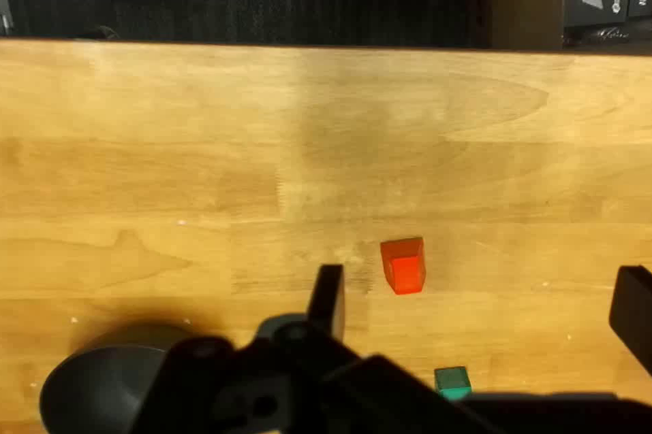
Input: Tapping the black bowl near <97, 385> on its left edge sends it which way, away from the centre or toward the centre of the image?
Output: toward the centre
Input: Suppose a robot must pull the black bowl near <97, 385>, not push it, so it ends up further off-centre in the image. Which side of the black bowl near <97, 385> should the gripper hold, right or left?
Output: left
